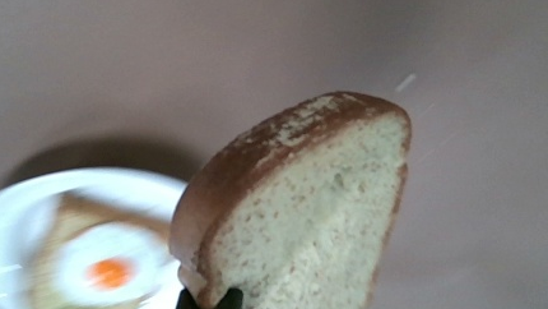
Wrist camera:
the depth at the fried egg at (112,264)? Answer in mm.
The camera is 404 mm from the fried egg at (112,264).

What gripper opening do I need for the fried egg at (112,264)? Answer in mm.
Close to 86 mm.

Estimate depth: the bread slice at (286,220). Answer in mm.
Looks like 162 mm.

